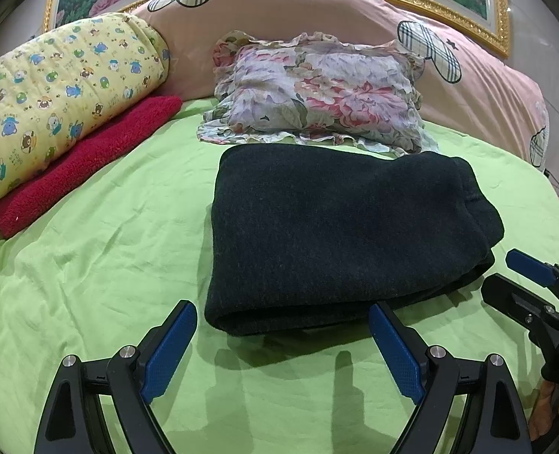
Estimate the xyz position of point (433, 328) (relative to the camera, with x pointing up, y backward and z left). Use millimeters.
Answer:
(-76, -139, -118)

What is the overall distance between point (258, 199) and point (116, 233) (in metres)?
0.156

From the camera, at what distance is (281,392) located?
106mm

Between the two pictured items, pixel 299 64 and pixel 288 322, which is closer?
pixel 288 322

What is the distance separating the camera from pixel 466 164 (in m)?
0.177

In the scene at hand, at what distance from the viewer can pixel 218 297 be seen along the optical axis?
10.4cm

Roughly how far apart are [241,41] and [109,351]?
0.567 meters

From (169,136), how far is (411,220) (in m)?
0.420

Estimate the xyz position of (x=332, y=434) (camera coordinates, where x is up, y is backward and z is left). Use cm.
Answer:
(-11.0, -8.6, -2.8)

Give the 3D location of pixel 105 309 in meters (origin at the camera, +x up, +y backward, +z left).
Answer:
(-0.059, -0.131, 0.129)

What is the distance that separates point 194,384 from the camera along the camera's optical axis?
10.4cm

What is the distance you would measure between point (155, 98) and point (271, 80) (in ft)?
0.896

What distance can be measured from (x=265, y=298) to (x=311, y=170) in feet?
0.346

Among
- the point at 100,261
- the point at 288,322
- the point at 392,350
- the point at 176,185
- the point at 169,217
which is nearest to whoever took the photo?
the point at 392,350

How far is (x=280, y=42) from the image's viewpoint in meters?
0.372

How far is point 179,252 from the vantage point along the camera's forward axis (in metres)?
0.181

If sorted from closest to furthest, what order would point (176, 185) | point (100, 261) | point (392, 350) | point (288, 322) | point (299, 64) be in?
point (392, 350) < point (288, 322) < point (100, 261) < point (176, 185) < point (299, 64)

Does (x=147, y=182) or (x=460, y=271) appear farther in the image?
(x=147, y=182)

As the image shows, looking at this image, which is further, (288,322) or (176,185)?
(176,185)

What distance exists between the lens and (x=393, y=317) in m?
0.091

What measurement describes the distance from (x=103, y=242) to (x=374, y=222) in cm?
23.4

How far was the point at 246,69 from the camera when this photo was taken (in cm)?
38.5

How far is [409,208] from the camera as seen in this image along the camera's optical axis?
0.499 ft
